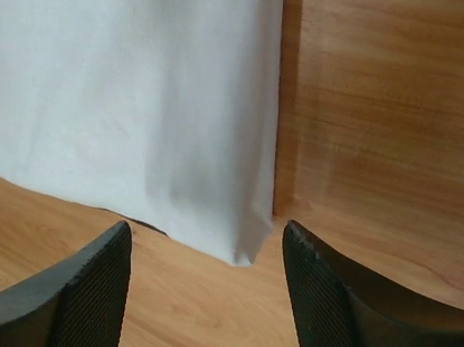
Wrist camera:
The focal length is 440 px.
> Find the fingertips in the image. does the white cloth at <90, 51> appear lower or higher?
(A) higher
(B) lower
A
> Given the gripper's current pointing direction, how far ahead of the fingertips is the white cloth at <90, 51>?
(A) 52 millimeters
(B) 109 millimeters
A
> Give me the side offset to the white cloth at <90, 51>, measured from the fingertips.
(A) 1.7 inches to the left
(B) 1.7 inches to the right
A
